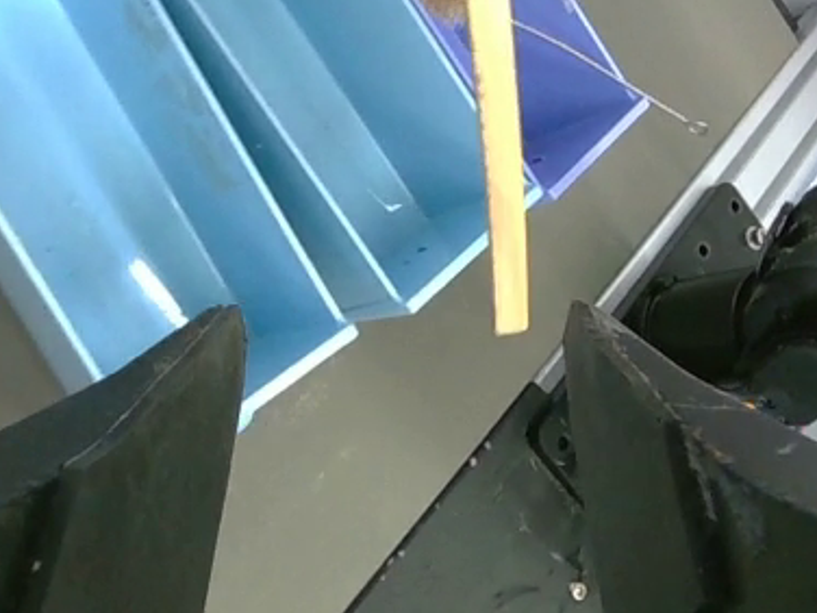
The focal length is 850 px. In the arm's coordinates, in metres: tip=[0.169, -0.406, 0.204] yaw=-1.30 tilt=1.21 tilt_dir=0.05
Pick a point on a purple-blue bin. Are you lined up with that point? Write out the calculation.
Purple-blue bin: at (574, 109)
Where the gripper would land if it went straight down: (142, 395)
Offset right in the picture ~ 0.169 m
Offset up in the picture ~ 0.130 m
Picture right, in the arm's axes = (cos(yaw), sin(yaw)) = (cos(-1.30), sin(-1.30)) = (0.267, -0.964)
Picture up, in the arm's axes = (-sin(yaw), cos(yaw)) = (0.964, 0.267)
Move = offset right * picture right + offset up * picture up = 0.169 * (0.267, -0.964) + 0.130 * (0.964, 0.267) = (0.170, -0.128) m
Goal = tip + move = (0.169, -0.406) + (0.170, -0.128) = (0.339, -0.534) m
Length of the move = sqrt(0.170**2 + (-0.128)**2) = 0.213 m
Lined up (within 0.02 m)? 0.213 >= 0.02, so no
